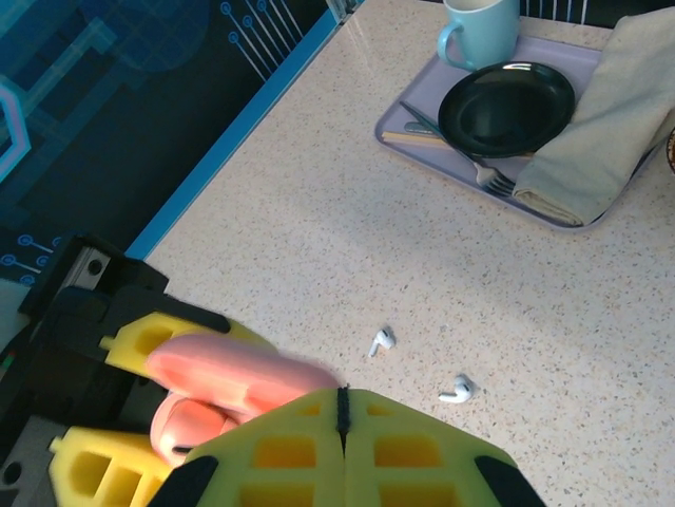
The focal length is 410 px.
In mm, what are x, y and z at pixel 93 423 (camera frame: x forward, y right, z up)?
(141, -85, -57)

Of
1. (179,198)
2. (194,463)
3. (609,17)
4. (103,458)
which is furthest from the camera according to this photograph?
(179,198)

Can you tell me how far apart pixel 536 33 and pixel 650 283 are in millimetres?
363

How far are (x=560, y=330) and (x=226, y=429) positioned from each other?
0.361 m

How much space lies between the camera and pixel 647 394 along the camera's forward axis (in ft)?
1.112

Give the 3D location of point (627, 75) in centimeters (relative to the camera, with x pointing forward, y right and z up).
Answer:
(42.9, 30.2, 19.1)

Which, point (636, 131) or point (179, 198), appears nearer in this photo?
point (636, 131)

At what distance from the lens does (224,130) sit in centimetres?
74.2

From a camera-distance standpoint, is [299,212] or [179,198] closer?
[299,212]

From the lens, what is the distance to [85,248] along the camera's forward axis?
155 mm

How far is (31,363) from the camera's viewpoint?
0.419 feet

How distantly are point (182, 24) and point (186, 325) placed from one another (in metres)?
0.636

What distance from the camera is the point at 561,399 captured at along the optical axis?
0.361 metres

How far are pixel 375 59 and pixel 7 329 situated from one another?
63.2 cm

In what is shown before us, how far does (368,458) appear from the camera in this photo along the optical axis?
0.062 metres

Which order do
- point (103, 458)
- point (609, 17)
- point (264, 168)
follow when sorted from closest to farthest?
1. point (103, 458)
2. point (609, 17)
3. point (264, 168)

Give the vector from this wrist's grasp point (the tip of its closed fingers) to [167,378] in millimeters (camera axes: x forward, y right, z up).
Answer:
(22, -49, 1)

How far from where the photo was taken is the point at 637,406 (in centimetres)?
33.8

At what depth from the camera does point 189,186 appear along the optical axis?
0.715m

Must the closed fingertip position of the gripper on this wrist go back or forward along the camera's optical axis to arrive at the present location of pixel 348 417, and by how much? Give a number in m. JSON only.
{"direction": "back", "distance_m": 0.018}

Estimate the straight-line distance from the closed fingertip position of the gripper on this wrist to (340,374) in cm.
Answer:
37.2

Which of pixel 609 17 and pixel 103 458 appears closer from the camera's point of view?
pixel 103 458

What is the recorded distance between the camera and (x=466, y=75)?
517 mm

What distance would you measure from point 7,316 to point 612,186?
1.515ft

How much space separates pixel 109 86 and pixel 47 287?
556mm

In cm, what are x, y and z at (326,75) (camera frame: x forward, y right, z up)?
(67.8, -2.1, 30.0)

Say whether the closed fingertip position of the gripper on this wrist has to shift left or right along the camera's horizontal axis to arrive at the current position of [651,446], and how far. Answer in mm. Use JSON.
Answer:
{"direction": "right", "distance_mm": 247}
